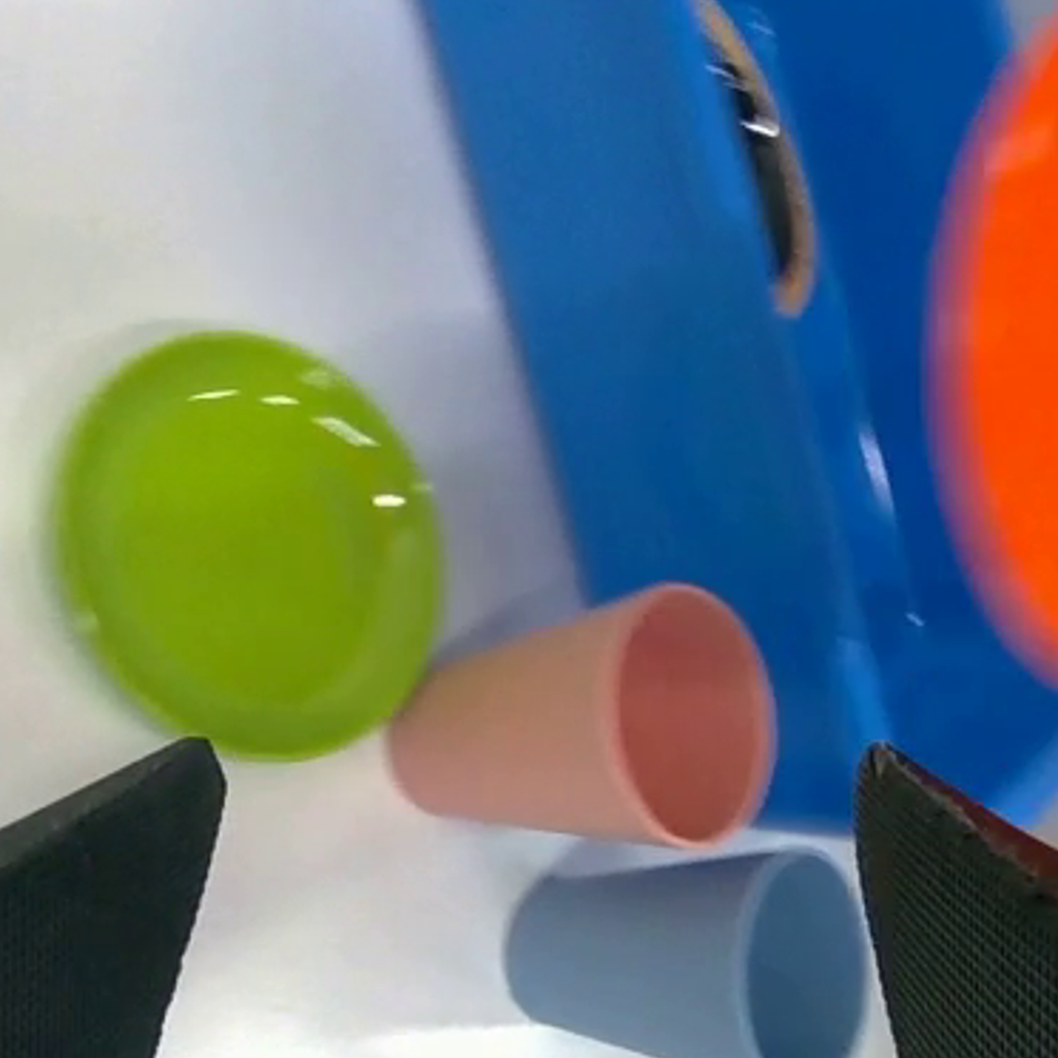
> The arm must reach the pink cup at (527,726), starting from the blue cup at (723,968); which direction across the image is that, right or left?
left
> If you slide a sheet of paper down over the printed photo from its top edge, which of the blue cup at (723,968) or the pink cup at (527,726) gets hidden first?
the pink cup
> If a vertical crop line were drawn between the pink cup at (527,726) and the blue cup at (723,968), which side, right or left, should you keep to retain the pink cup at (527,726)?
left
